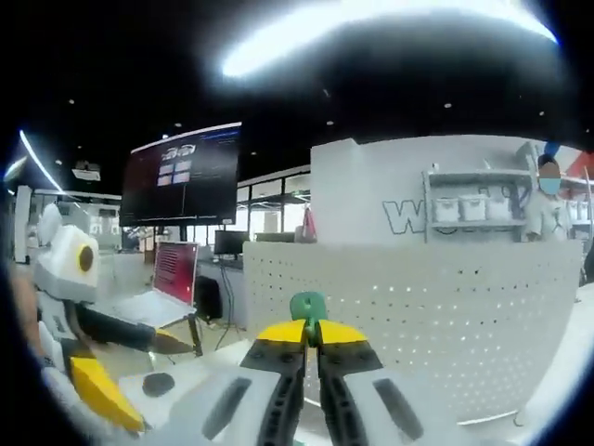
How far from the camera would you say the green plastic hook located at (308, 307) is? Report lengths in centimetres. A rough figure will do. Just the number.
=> 13
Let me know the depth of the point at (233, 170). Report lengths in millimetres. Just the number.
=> 569
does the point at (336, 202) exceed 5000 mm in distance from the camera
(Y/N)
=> N
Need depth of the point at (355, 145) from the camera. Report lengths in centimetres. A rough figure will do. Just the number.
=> 279
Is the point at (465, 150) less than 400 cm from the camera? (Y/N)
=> Y
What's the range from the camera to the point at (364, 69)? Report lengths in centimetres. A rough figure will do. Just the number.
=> 146
